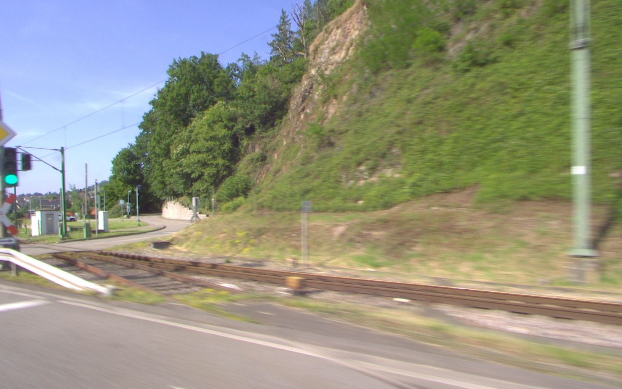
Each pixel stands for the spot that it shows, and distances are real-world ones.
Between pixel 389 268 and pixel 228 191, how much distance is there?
70.9 feet

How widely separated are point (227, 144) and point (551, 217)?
5117cm

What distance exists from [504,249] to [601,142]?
17.1 ft

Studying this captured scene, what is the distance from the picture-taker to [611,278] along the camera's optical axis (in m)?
9.32

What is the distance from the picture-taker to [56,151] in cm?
3177

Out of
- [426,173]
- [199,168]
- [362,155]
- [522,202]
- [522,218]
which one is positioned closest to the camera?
[522,218]

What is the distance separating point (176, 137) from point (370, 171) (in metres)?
55.0

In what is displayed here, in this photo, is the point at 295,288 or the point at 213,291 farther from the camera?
the point at 213,291

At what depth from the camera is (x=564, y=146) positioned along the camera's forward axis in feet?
46.5

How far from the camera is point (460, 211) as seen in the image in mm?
14621

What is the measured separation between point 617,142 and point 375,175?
10242mm

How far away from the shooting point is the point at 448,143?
18.7 meters

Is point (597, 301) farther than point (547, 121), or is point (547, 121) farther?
point (547, 121)

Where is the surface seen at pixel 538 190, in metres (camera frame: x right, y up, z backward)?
(7.74, 0.13, -13.57)

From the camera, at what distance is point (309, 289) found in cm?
923

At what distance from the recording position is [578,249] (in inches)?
385

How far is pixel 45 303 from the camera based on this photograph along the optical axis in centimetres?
701

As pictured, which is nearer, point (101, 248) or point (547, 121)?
point (547, 121)

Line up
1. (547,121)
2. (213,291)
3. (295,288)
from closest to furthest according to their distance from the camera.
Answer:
(295,288) → (213,291) → (547,121)

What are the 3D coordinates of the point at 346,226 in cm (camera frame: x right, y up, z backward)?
(152, -131, -1666)

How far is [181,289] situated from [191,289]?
28 centimetres

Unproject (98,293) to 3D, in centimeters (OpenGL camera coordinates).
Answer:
(-420, -188, -747)

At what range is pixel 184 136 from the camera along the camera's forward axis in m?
67.4
